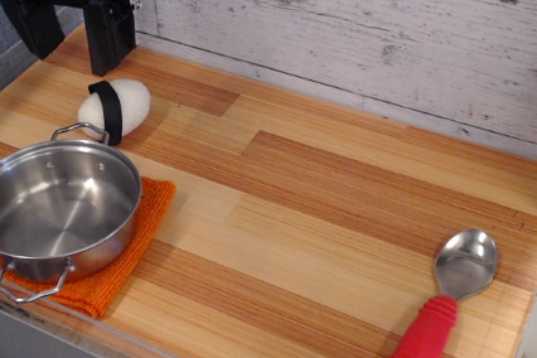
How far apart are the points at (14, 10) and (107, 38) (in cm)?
6.4
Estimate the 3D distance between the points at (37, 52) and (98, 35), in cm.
6.0
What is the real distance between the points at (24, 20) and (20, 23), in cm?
0.4
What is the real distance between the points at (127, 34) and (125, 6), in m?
0.04
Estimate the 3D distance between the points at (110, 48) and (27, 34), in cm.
6.1
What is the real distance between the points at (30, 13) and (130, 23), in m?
0.06
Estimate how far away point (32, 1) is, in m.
0.47
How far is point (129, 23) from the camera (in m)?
0.47
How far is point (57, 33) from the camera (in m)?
0.50
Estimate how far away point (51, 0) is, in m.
0.46
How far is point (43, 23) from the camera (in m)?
0.49
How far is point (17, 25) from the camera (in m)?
0.48
